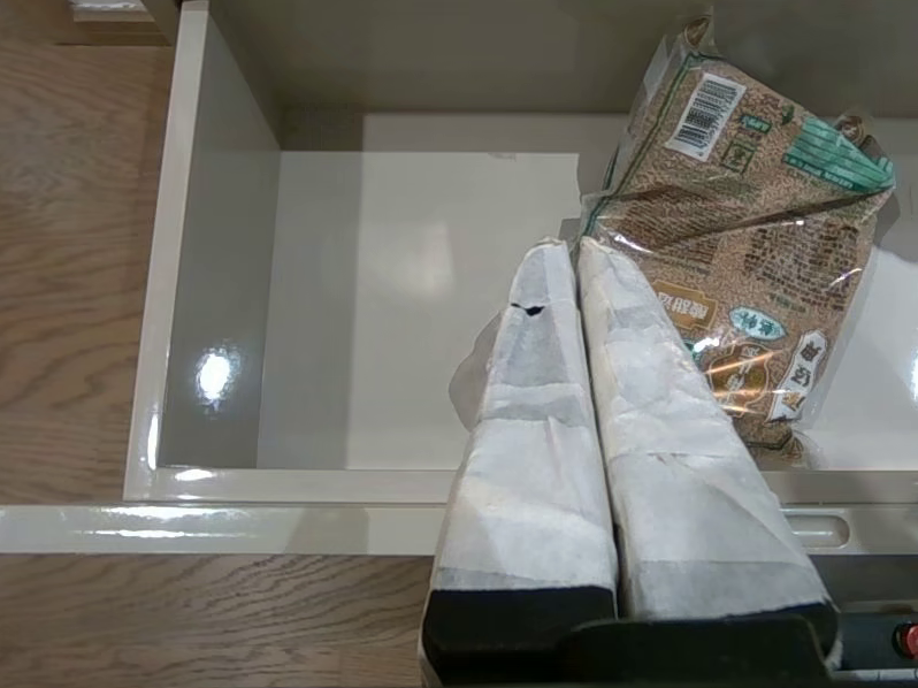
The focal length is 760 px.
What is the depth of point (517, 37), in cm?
47.0
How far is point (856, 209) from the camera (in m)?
0.51
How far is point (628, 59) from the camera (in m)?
0.49
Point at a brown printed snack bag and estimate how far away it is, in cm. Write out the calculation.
Location: (749, 185)
Edges: (606, 176), (852, 294)
Span in pixels = √((852 - 606)² + (294 - 176)²) = 273 px
Physical span ≈ 17.9 cm
Distance from the camera = focal length × physical span / span in pixels = 760 × 17.9 / 273 = 49.8 cm
